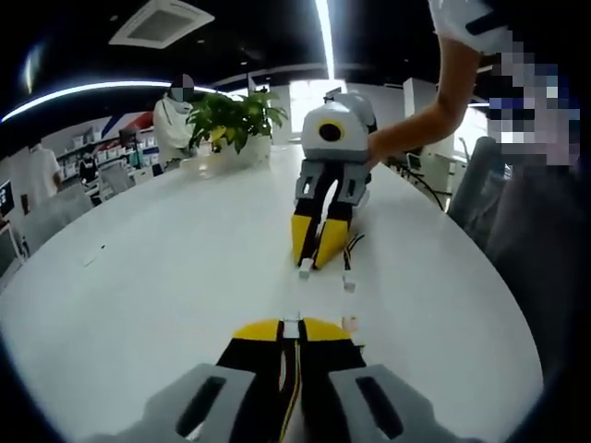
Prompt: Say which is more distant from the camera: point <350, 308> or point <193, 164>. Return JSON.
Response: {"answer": "point <193, 164>"}

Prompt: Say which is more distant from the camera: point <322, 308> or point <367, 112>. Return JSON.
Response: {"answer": "point <367, 112>"}

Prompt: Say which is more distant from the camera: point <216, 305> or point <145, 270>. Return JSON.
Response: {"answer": "point <145, 270>"}

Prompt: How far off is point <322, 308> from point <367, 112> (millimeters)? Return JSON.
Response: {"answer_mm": 204}

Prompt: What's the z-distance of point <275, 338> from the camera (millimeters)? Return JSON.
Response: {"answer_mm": 85}

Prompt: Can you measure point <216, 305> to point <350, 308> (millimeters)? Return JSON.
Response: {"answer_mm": 104}

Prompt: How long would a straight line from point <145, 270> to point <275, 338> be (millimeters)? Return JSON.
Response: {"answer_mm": 186}

